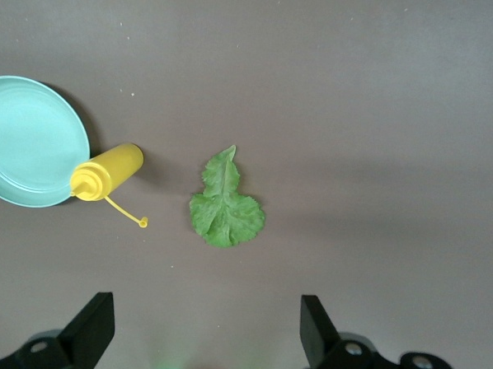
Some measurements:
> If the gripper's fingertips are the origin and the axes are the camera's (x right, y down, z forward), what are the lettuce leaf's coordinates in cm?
(0.5, -0.8, 35.7)
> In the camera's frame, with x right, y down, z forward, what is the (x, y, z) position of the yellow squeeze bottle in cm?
(-14.9, -1.0, 35.8)
